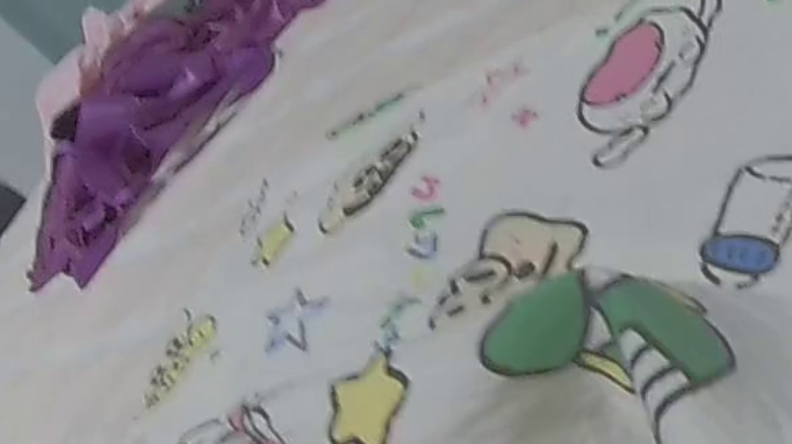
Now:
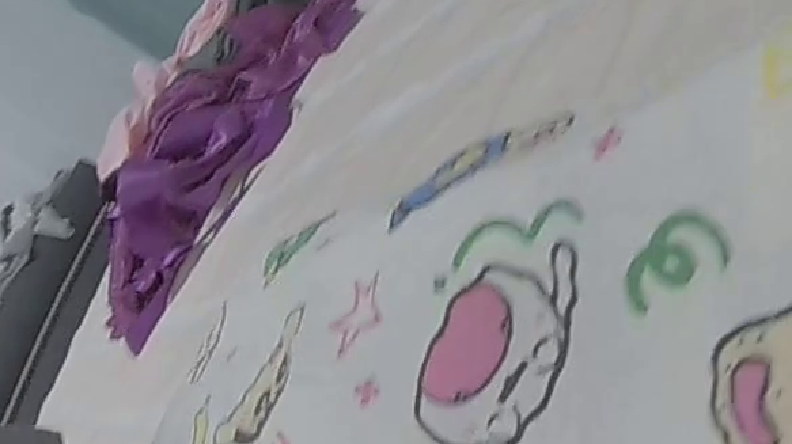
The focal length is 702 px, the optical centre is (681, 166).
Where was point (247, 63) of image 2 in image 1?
[216, 16]
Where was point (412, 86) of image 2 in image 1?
[448, 12]
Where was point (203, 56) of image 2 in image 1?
[167, 6]
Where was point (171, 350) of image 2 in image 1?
[138, 276]
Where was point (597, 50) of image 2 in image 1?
out of view
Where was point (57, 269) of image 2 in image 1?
out of view
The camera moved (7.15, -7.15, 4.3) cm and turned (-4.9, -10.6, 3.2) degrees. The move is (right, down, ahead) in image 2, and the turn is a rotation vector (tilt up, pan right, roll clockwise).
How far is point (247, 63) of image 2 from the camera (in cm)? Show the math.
Same point in image 1: (216, 16)
Lens distortion: too large to triangulate
Depth ≈ 57.1 cm
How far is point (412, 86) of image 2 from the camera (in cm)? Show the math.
Same point in image 1: (448, 12)
Lens distortion: too large to triangulate
Depth ≈ 34.0 cm
